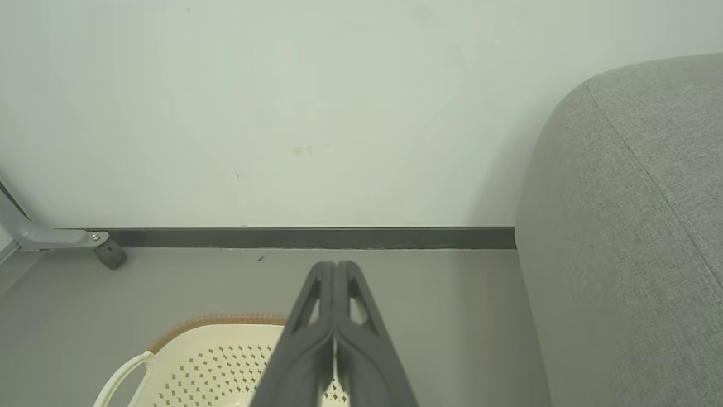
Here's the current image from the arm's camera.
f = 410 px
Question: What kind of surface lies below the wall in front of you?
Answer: A plain grey floor

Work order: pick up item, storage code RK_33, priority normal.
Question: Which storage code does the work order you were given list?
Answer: RK_33

Question: Is the spot at (33,203) nearer the camera than the spot at (442,58), or is it the reverse? Use a full sentence.
Answer: Between the spot at (442,58) and the spot at (33,203), the nearer to the camera turns out to be the spot at (442,58).

Question: Which is further off, the spot at (687,85) or the spot at (654,187)? Use a full sentence.
Answer: Comparing how far the spot at (687,85) and the spot at (654,187) are from the camera, the farther is the spot at (687,85).

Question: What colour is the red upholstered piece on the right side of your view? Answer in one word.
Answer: Grey

Question: Which one is closer up, the spot seen at (691,265) or the spot at (471,229)? Use a full sentence.
Answer: Out of the spot seen at (691,265) and the spot at (471,229), closest to the camera is the spot seen at (691,265).

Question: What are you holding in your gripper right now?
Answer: I don't appear to be holding anything; the gripper's fingers are closed together.

